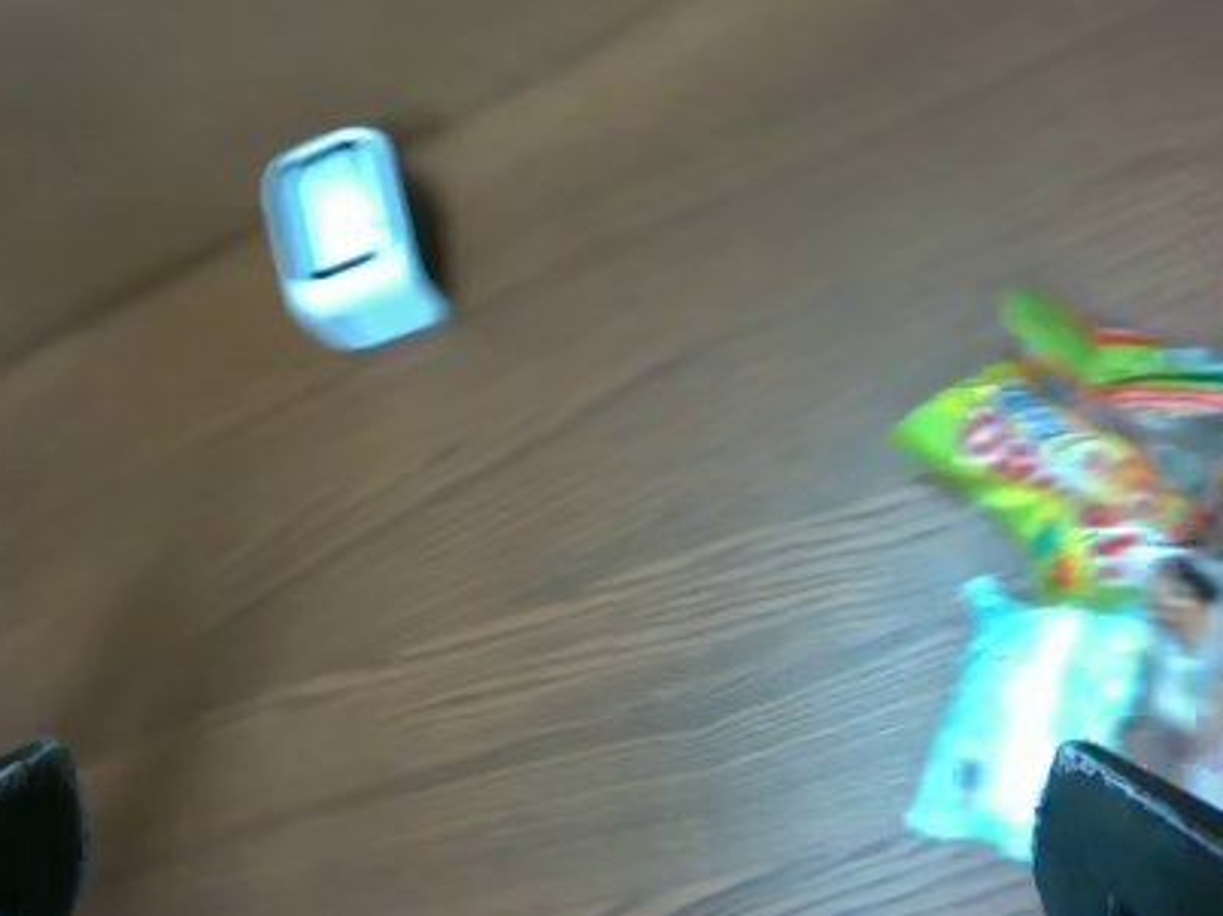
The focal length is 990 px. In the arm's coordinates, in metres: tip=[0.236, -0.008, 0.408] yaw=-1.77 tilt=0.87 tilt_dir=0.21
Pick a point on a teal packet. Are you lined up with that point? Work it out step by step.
Teal packet: at (1054, 665)
Spot straight below the gripper: (943, 794)
Offset right in the image ≈ 0.053 m
Offset up in the image ≈ 0.054 m
Image right, in the arm's axes = (cos(yaw), sin(yaw)) = (cos(-1.77), sin(-1.77)) = (-0.198, -0.980)
Image up, in the arm's axes = (-sin(yaw), cos(yaw)) = (0.980, -0.198)
Move = offset right × image right + offset up × image up = 0.053 × (-0.198, -0.980) + 0.054 × (0.980, -0.198) = (0.042, -0.063) m
Target = tip + move = (0.236, -0.008) + (0.042, -0.063) = (0.278, -0.071) m
Length of the move = √(0.042² + (-0.063)²) = 0.076 m
Lined up (within 0.02 m)? 0.076 ≥ 0.02, so no
